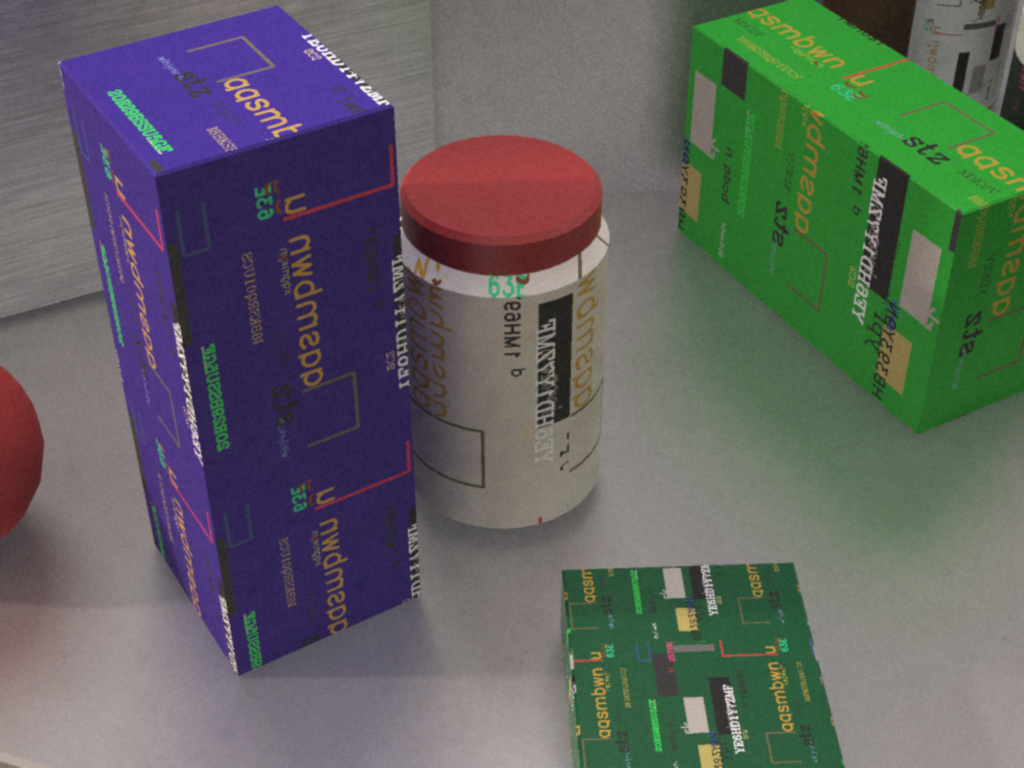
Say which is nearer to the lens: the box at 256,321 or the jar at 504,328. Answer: The box.
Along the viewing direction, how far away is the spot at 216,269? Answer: 0.428 metres.
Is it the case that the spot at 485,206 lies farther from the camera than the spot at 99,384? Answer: No.
